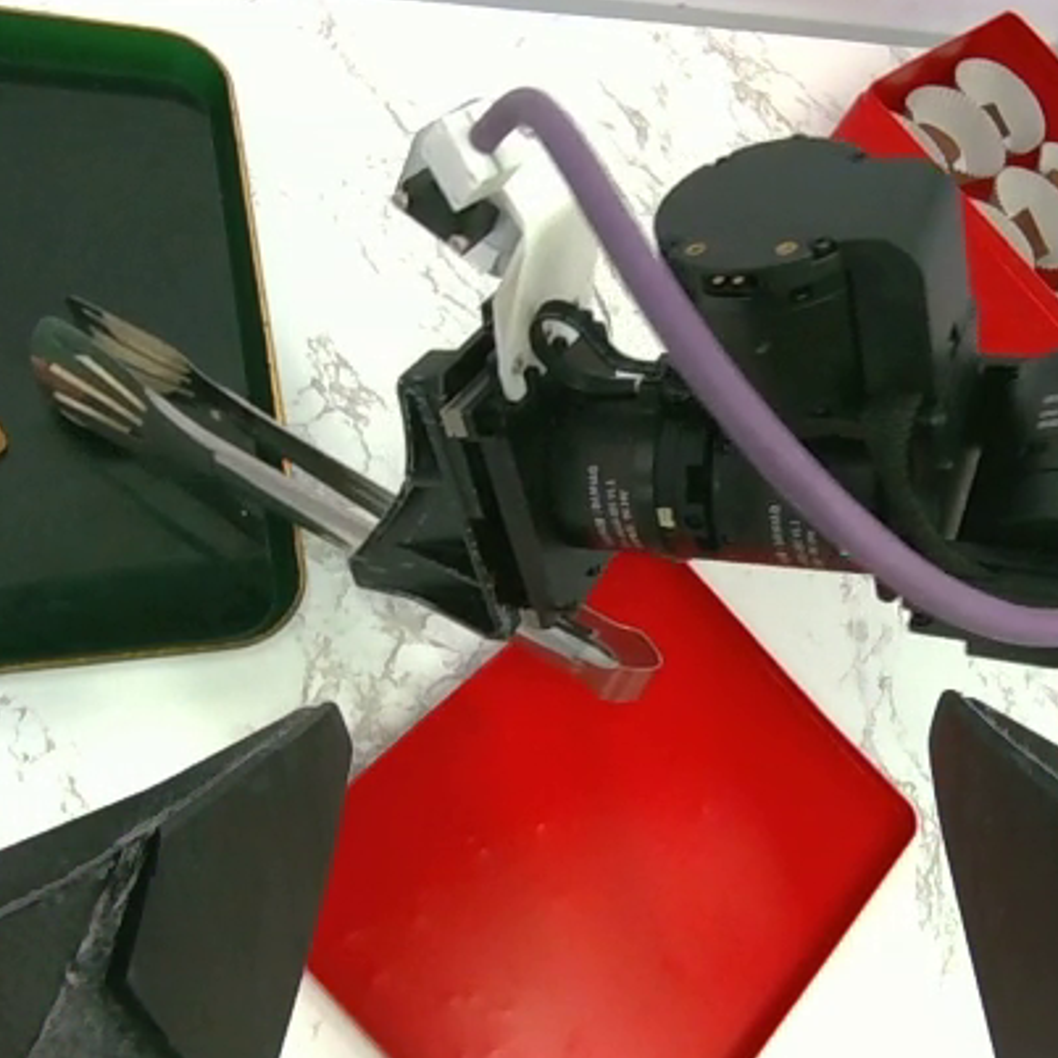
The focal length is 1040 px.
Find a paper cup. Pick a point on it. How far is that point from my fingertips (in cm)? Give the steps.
Where the fingertips would meet: pixel (632, 727), depth ≈ 14.9 cm
Paper cup: pixel (988, 82), depth ≈ 73.1 cm
Ahead = object depth − fingertip depth = 73.1 − 14.9 = 58.2 cm
Right of the fingertips ≈ 24.8 cm
Down from the fingertips ≈ -38.7 cm
Total distance = √(ahead² + right² + down²) = √(58.2² + 24.8² + (-38.7)²) = 74.2 cm
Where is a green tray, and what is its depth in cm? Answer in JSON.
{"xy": [53, 153], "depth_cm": 46.8}
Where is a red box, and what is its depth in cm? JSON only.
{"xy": [1025, 317], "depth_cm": 62.5}
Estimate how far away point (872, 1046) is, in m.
0.463
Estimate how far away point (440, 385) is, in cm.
29.3
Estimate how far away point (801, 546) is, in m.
0.293
